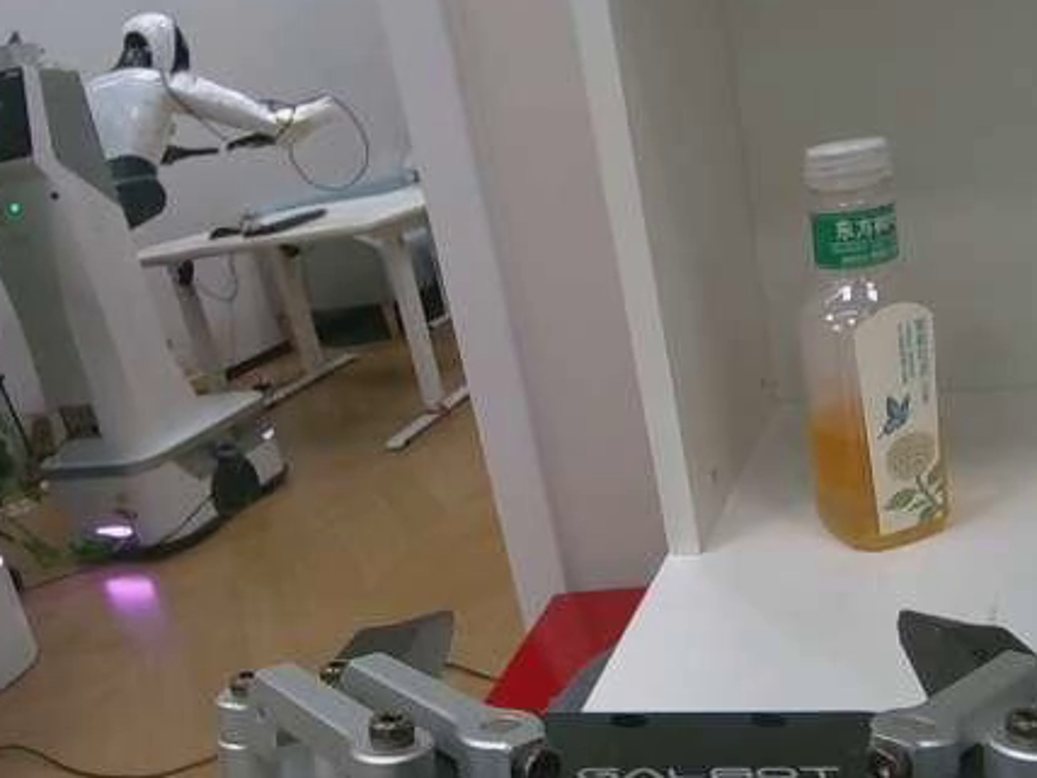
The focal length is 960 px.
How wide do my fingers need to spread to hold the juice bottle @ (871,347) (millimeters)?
approx. 64 millimeters
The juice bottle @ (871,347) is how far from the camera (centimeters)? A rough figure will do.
approx. 46 centimeters
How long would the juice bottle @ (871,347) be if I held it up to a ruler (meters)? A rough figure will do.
approx. 0.20 meters
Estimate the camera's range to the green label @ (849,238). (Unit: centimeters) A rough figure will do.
approx. 45 centimeters
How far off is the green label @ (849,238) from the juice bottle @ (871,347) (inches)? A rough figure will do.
approx. 2 inches
